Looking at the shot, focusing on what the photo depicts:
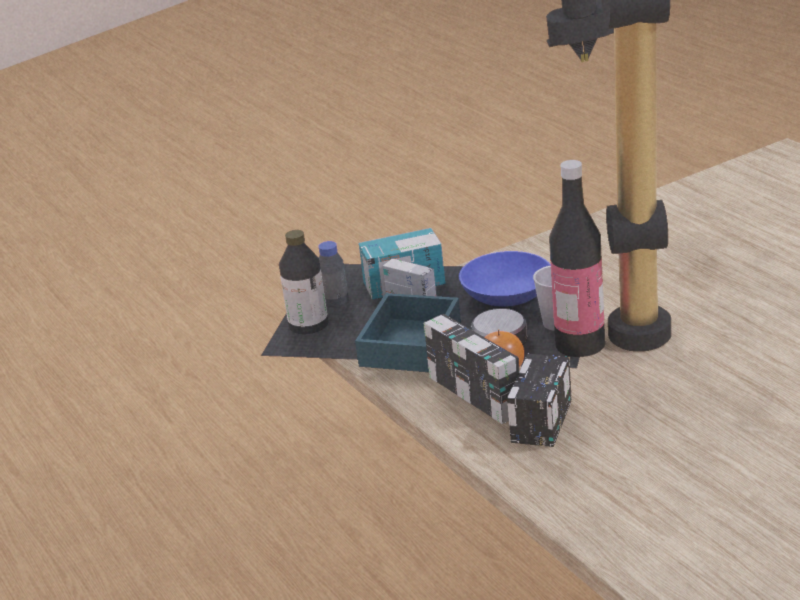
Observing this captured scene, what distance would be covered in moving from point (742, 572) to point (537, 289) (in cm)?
64.1

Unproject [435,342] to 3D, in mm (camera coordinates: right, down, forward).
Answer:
(52, 62, 2121)

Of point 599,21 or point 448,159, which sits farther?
point 448,159

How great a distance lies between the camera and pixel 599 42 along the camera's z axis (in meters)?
5.11

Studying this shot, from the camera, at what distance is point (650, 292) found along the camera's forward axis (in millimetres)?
2151

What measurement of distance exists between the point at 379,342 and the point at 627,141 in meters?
0.48

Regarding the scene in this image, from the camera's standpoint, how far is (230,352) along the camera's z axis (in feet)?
11.48

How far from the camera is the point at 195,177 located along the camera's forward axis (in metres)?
4.45

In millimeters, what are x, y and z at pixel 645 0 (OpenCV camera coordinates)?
(320, -390, 1884)

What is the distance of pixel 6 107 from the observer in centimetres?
516.8

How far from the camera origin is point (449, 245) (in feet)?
12.69

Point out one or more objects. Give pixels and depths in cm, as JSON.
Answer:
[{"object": "tray", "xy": [401, 331], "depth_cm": 229.8}, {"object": "bottle", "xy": [576, 271], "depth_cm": 211.0}]

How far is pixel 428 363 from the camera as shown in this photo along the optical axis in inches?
85.11

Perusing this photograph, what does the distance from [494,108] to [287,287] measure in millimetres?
2506

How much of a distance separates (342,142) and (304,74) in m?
0.67

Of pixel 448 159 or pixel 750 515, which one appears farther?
pixel 448 159

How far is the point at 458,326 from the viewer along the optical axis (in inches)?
83.01
